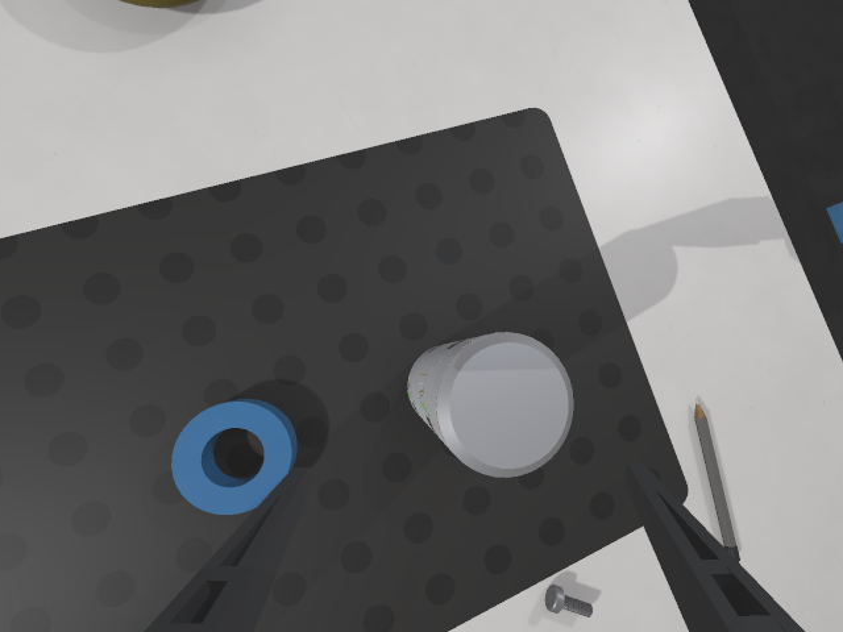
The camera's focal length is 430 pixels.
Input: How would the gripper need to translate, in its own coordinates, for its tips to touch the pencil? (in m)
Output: Move the gripper 0.182 meters to the right, 0.152 meters down and 0.167 meters forward.
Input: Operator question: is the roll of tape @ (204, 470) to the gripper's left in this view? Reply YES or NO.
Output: YES
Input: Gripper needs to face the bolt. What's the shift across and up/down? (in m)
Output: Go 0.064 meters to the right and 0.199 meters down.
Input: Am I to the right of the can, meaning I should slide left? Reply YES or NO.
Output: NO
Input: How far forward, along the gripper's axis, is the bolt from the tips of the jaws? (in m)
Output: 0.112 meters from the fingertips.
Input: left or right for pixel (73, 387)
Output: Confirmed: left.
